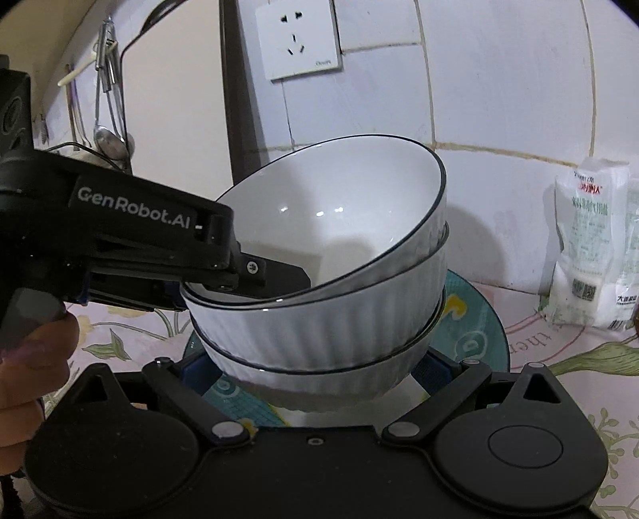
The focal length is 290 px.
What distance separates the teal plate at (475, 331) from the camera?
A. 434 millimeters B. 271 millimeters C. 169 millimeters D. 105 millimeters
C.
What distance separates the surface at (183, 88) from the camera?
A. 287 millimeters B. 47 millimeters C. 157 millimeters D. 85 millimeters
A.
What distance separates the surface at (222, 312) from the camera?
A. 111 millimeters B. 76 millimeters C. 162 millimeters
B.
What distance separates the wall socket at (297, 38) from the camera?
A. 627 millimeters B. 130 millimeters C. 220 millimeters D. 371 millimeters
C.
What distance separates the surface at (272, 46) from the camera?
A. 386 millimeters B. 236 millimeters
B.
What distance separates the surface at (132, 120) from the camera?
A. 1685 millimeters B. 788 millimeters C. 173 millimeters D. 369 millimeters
D.
